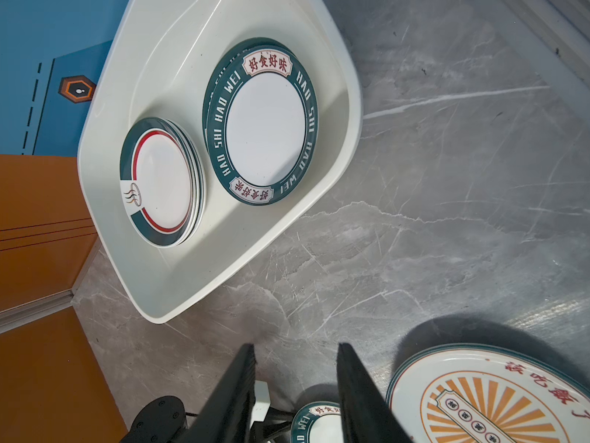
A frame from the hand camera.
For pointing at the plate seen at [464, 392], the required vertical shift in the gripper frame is down.
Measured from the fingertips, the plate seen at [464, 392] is 27.6 centimeters away.
